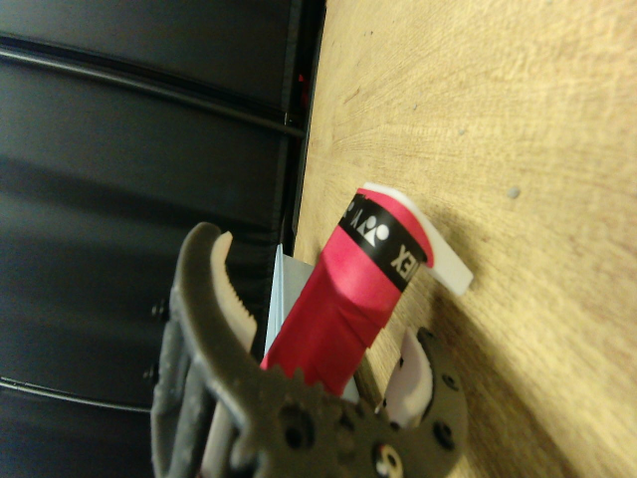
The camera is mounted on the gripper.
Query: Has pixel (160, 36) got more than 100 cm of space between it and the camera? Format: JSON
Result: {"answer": false}
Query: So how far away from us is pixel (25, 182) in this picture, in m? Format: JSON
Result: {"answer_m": 0.550}
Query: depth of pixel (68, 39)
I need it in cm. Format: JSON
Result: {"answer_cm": 51.2}
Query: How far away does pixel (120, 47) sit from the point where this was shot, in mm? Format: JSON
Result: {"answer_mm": 524}
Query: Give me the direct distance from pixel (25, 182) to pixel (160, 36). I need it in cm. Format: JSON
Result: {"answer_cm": 37.0}
